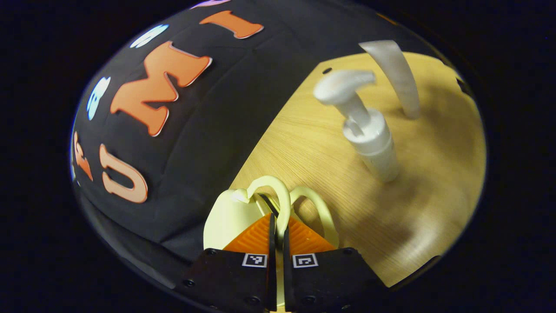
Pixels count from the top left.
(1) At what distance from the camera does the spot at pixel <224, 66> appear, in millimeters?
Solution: 358 mm.
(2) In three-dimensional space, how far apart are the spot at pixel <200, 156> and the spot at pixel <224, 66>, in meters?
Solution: 0.432 m.
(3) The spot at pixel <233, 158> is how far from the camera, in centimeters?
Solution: 62.4 cm.
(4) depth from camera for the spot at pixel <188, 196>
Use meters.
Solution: 0.570 m.
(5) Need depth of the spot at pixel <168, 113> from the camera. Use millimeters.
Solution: 391 mm.
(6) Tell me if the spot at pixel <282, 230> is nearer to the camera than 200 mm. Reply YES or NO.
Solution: YES.
